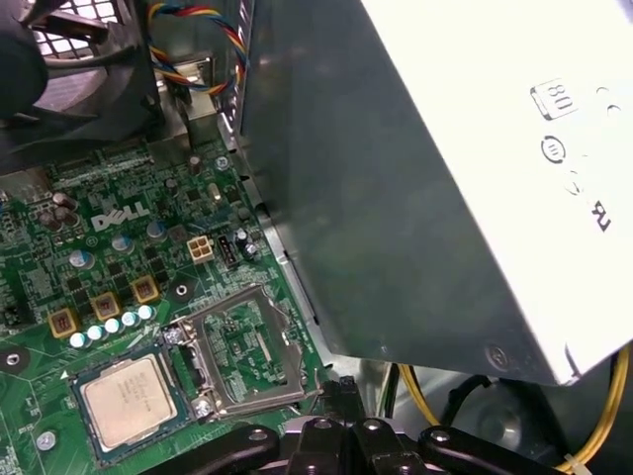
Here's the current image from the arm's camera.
### Which is the far one, pixel [42, 153] or the motherboard at [120, 268]?
motherboard at [120, 268]

### Is the cpu at [125, 399] nearer the camera than pixel [390, 29], or is it the reverse?
pixel [390, 29]

### Would you say pixel [561, 59] lies more than 0.2 meters from where the camera is?
Nope

### What is the depth value of pixel [35, 430] (meters)?
0.165

